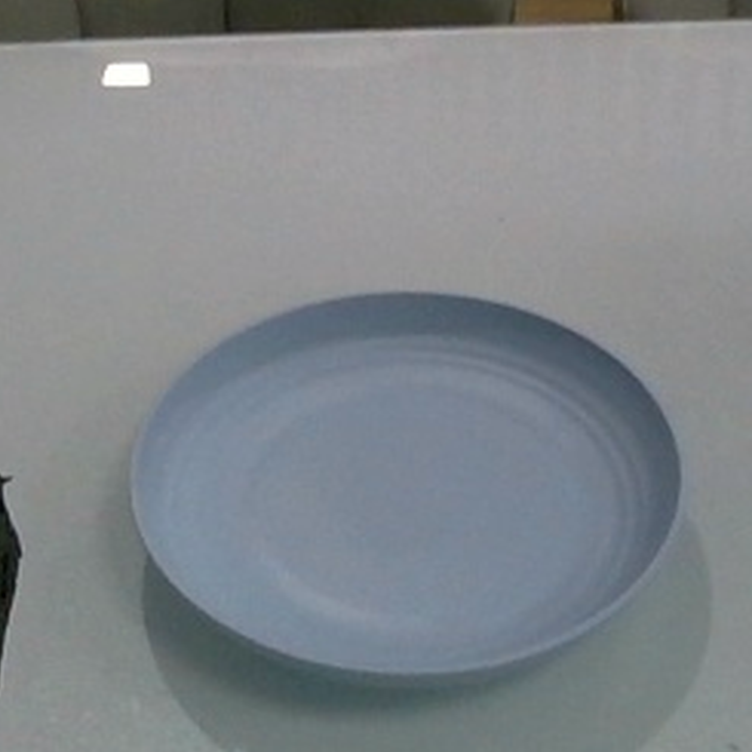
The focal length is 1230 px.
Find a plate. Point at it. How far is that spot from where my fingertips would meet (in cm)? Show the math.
Where the fingertips would meet: at (474, 468), depth ~ 10.2 cm
Plate: at (406, 477), depth ~ 47.0 cm
Forward = object depth - fingertip depth = 47.0 - 10.2 = 36.8 cm
Right of the fingertips ~ 0.6 cm
Down from the fingertips ~ 8.1 cm
Straight-line distance = sqrt(forward**2 + right**2 + down**2) = sqrt(36.8**2 + 0.6**2 + 8.1**2) = 37.7 cm
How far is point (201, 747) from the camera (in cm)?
37.2
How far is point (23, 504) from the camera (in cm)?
46.2
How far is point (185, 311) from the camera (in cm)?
57.3
